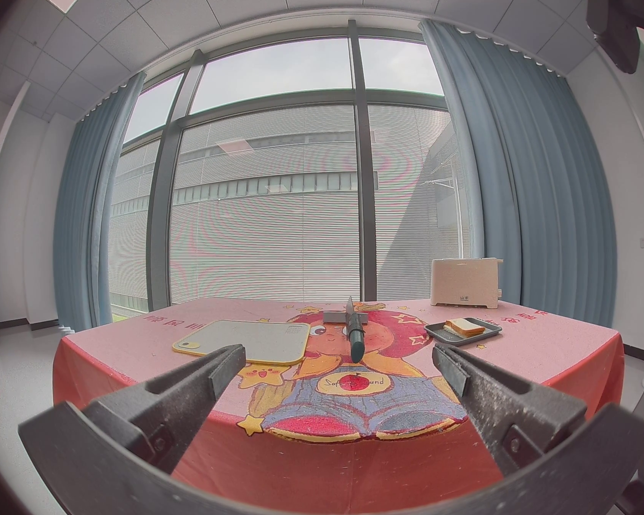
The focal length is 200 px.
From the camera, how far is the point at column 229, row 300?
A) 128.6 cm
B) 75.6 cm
B
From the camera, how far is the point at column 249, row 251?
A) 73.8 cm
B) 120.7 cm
B
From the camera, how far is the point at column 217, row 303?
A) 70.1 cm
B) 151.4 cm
A
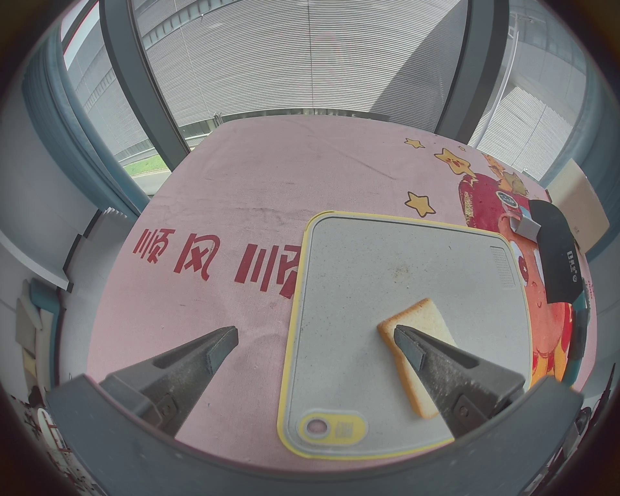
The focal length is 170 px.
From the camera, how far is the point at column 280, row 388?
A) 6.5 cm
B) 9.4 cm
B
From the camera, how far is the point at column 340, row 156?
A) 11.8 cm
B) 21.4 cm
B
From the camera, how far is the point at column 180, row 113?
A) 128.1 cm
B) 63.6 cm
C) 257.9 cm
B
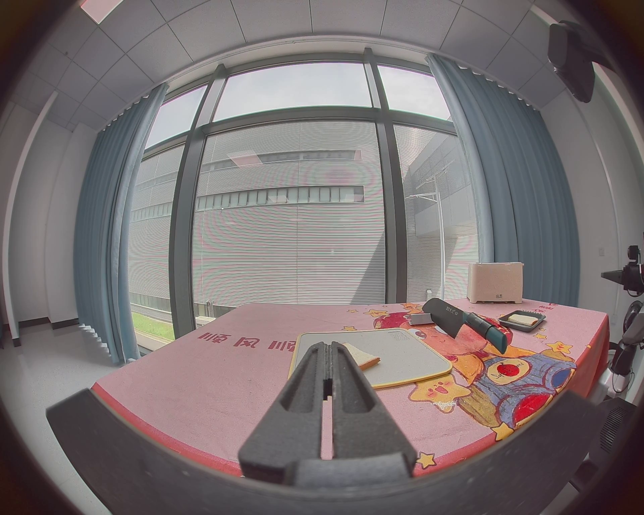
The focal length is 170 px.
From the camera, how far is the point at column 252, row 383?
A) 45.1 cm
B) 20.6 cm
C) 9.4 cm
B
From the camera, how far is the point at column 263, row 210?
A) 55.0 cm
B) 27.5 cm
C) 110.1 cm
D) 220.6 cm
C
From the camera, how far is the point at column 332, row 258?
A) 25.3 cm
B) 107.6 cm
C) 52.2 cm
B
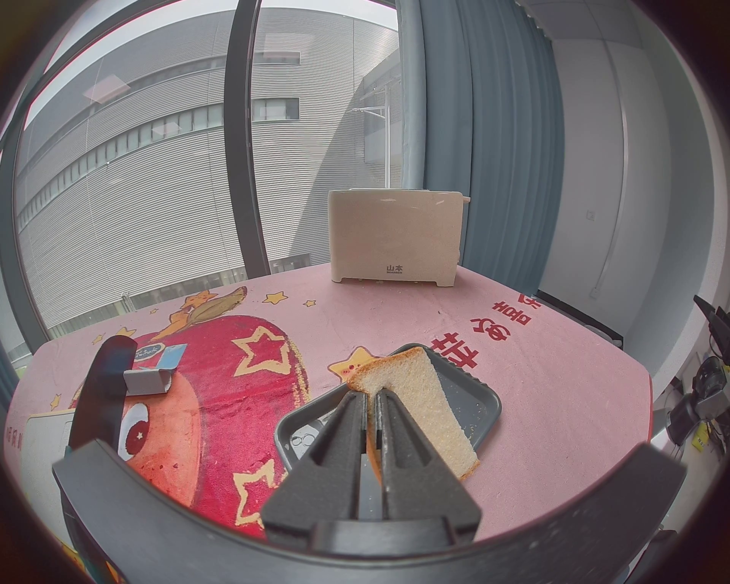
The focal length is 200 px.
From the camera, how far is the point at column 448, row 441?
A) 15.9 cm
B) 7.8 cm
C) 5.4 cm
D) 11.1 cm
B
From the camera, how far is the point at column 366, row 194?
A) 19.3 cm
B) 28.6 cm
B
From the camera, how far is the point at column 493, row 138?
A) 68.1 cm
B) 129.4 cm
A
